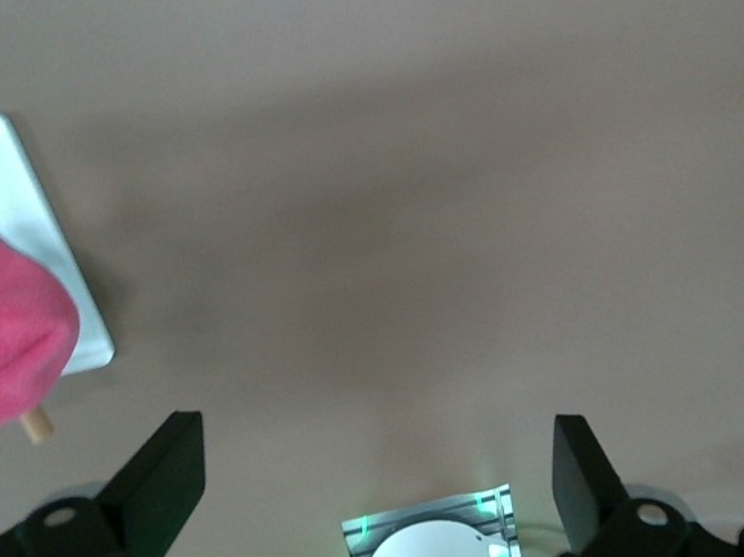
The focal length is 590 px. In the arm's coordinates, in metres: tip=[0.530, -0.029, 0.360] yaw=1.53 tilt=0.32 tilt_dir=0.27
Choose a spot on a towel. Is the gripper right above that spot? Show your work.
Towel: pixel (3, 322)
Where the gripper would land: (362, 110)
Offset right in the image ≈ -0.253 m
Offset up in the image ≈ -0.105 m
Image right, in the arm's axes = (cos(yaw), sin(yaw)) = (cos(1.53), sin(1.53)) = (0.041, 0.999)
Image up, in the arm's axes = (-sin(yaw), cos(yaw)) = (-0.999, 0.041)
Move = offset right * image right + offset up * image up = -0.253 * (0.041, 0.999) + (-0.105) * (-0.999, 0.041) = (0.095, -0.257) m
New position = tip + move = (0.530, -0.029) + (0.095, -0.257) = (0.625, -0.286) m
Length of the move = sqrt(0.095^2 + (-0.257)^2) = 0.274 m
Lined up (within 0.02 m)? 0.274 >= 0.02, so no
